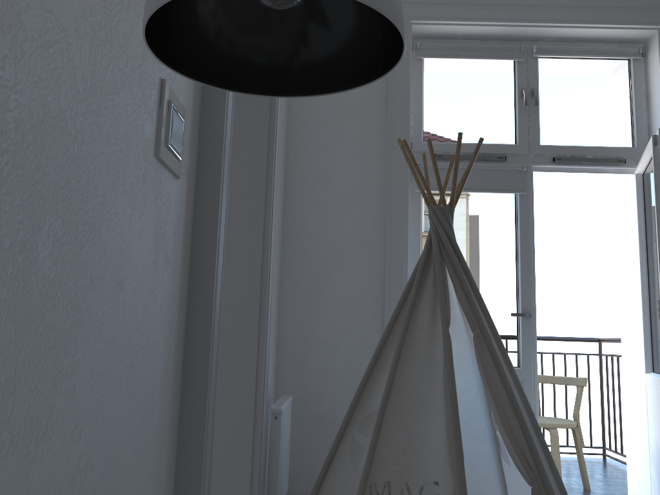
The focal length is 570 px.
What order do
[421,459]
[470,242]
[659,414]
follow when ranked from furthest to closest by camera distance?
[470,242]
[659,414]
[421,459]

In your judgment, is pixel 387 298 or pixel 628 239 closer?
pixel 387 298

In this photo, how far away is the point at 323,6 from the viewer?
51 cm

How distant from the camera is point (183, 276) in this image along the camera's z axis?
41.8 inches

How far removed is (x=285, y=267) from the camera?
2.78 metres

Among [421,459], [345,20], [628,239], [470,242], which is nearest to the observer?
[345,20]

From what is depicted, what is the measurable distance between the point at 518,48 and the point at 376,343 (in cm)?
174

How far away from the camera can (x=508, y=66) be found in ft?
10.0

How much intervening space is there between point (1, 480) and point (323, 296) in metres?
2.27

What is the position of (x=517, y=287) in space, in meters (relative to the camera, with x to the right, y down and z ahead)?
(0.94, 0.18, 2.88)

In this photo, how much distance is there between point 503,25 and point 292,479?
248 cm

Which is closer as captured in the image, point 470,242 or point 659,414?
point 659,414

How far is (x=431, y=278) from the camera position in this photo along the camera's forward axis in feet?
6.74

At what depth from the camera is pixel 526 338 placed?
2.83 m

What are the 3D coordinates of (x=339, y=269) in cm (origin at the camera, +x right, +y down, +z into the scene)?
(5, 8, 277)

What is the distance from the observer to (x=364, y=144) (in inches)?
113

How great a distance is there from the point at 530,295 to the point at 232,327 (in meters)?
1.63

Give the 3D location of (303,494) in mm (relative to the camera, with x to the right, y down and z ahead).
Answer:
(-120, 1108, 2619)

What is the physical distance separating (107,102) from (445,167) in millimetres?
2428

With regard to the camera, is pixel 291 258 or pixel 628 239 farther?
pixel 628 239

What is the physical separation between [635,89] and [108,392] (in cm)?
315

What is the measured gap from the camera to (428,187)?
6.94 ft

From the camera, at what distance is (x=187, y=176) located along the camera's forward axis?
107 cm
